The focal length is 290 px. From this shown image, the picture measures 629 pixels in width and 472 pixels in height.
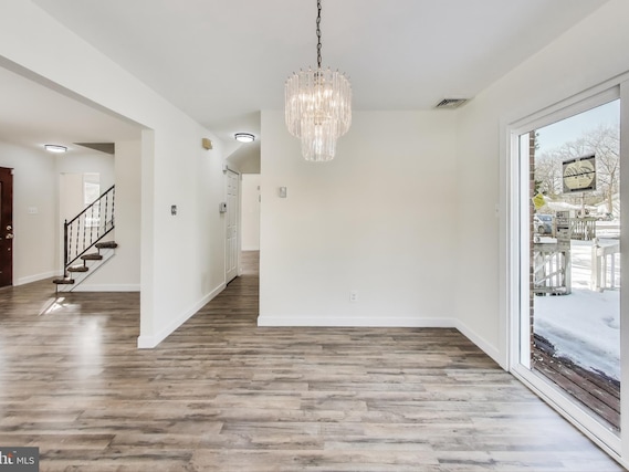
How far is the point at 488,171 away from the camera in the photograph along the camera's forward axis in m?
2.86

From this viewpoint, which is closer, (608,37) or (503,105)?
(608,37)

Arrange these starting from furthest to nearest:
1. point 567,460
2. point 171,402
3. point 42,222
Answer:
point 42,222 > point 171,402 > point 567,460

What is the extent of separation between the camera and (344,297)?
3633mm

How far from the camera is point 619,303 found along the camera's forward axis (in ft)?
5.49

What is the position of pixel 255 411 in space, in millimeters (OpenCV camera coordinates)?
(-412, 1238, 2032)

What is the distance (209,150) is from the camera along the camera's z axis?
4510 millimetres

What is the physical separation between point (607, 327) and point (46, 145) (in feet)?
26.8

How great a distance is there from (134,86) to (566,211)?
3.81 meters

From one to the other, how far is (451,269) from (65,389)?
13.0ft

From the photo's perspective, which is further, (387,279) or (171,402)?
(387,279)

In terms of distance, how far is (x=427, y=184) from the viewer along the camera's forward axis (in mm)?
3542

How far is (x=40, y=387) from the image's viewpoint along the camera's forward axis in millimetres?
2319

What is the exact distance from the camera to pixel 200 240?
4284 millimetres

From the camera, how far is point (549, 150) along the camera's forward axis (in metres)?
2.28

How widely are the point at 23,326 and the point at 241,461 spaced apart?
3734 mm

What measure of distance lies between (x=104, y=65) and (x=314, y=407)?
3.12m

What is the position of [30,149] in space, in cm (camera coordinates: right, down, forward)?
(-568, -173, 580)

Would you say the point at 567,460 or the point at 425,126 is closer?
the point at 567,460

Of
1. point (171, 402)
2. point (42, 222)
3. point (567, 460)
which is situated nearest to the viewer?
point (567, 460)

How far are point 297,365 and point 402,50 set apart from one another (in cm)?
280

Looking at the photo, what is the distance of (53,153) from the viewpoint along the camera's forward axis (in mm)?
6203

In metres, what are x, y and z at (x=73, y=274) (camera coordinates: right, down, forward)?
(-4.48, 0.72, 5.39)
